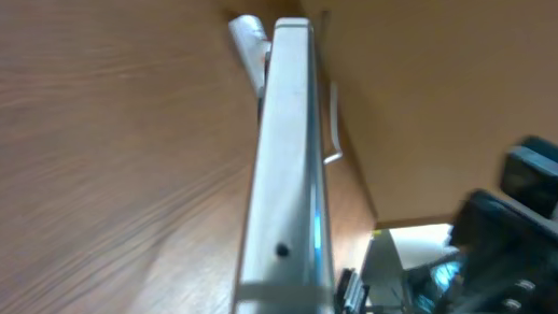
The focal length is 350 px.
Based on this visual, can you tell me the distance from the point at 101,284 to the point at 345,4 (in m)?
0.850

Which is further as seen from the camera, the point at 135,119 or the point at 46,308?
the point at 135,119

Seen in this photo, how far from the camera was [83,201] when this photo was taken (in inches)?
12.27

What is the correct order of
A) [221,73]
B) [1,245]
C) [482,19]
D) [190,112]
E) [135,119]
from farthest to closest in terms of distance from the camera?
[482,19], [221,73], [190,112], [135,119], [1,245]

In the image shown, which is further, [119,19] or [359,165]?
[359,165]

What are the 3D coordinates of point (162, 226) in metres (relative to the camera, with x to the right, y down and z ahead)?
(-0.123, 0.074, 0.374)

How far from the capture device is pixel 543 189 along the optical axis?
20.9 centimetres

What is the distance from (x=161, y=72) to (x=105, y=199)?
0.176 meters

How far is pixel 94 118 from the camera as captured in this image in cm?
34.2

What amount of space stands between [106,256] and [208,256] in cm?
12.9

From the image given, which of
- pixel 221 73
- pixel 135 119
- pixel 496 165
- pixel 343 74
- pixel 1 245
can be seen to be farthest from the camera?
pixel 343 74

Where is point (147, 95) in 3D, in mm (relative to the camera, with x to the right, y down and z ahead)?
(-148, -69, 405)

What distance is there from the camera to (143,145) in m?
0.383

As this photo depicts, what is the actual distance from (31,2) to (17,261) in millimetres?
223

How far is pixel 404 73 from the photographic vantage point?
88.3 cm

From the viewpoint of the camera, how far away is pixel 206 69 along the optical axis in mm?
511

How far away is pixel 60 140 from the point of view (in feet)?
1.018

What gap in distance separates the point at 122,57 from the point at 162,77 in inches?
2.05

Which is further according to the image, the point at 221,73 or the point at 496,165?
the point at 496,165

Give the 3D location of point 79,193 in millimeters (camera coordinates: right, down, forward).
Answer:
(-173, 32, 311)

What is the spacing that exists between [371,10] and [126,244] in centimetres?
80.2

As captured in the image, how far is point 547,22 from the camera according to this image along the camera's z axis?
71.1 centimetres

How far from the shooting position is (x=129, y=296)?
1.060 ft
